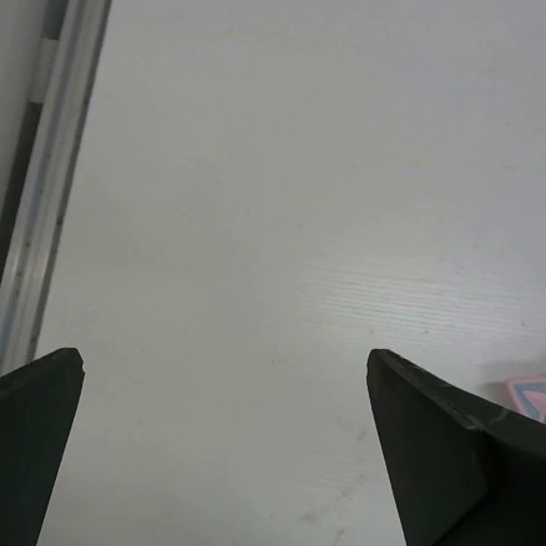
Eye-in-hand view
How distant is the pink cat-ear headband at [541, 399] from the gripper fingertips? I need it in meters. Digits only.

0.371

